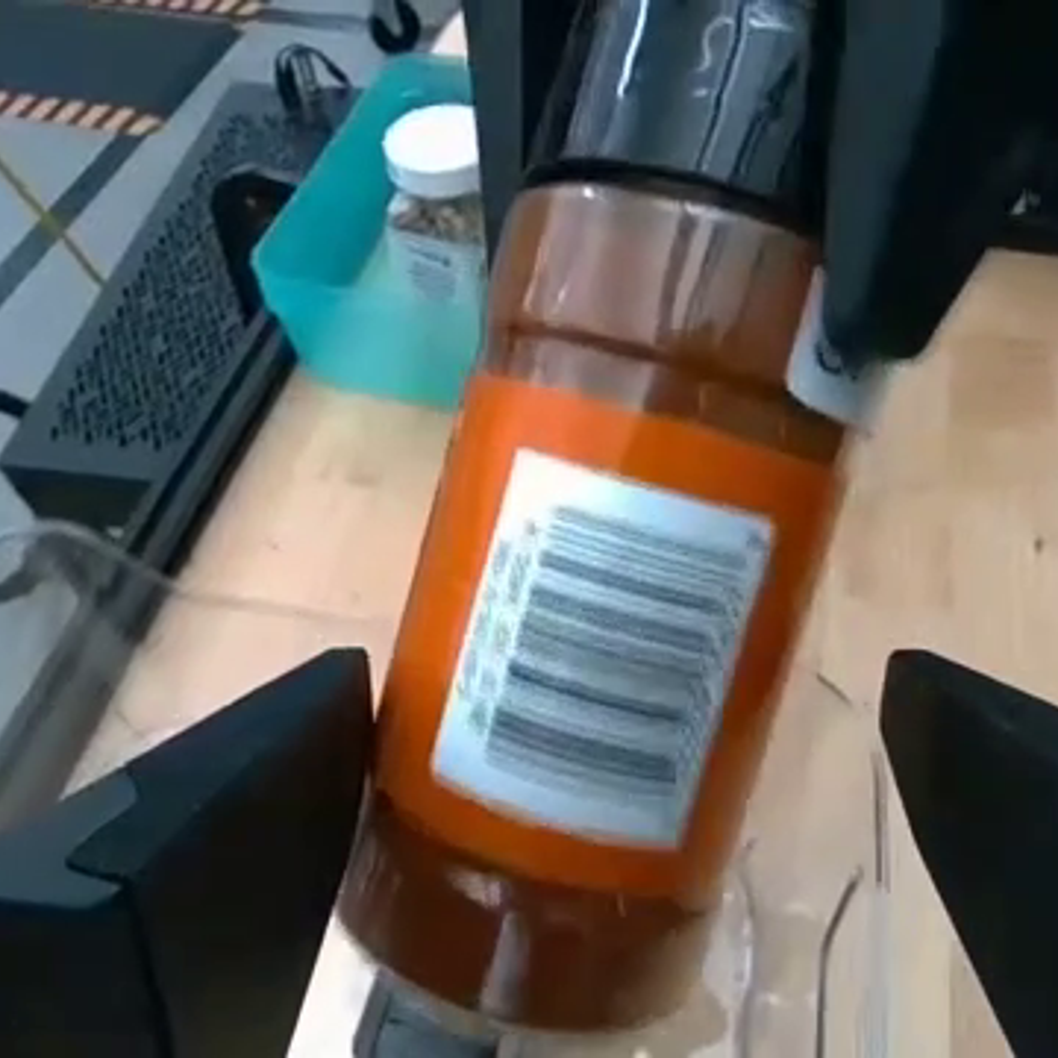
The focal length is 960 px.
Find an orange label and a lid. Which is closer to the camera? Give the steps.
Orange label: at (630, 530), depth ≈ 8.4 cm
Lid: at (433, 157), depth ≈ 35.7 cm
Depths: 8.4 < 35.7
Closer: orange label
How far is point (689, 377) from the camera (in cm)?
8.3
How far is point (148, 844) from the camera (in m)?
0.063
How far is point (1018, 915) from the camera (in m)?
0.083
